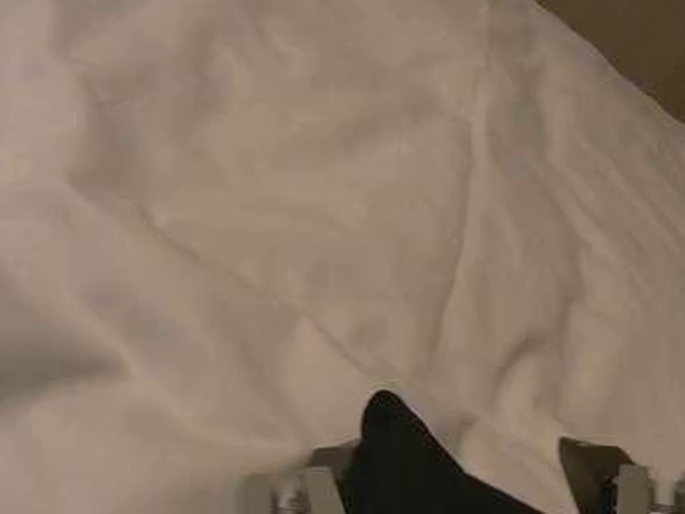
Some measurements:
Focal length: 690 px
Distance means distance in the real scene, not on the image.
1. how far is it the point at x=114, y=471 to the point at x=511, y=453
About 6.4 inches.
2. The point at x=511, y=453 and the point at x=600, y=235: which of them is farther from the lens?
The point at x=600, y=235.
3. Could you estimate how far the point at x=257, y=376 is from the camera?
About 8.9 inches.
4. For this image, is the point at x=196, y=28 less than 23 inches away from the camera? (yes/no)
Yes.
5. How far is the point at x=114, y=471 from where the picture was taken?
About 7.0 inches.
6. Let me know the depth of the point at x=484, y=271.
About 14.1 inches.
